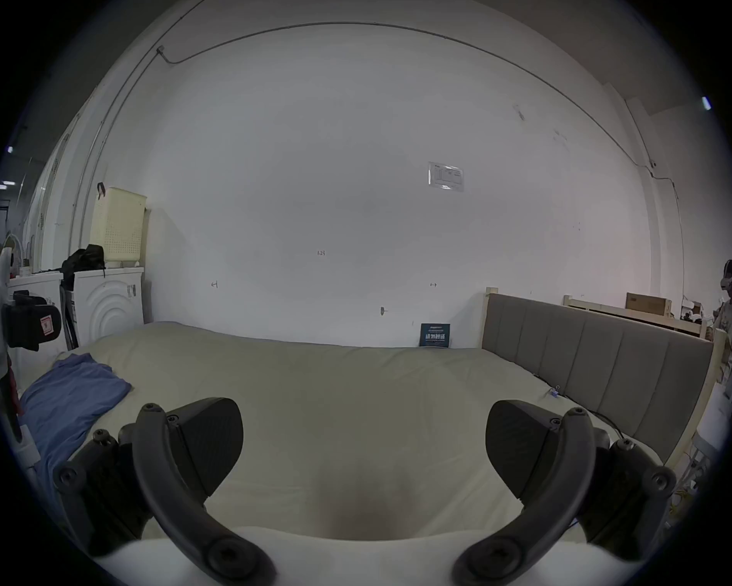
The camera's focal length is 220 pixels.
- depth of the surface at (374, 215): 1.098 metres
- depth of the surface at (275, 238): 1.074 metres
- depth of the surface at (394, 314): 1.149 metres
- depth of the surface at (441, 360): 0.896 metres
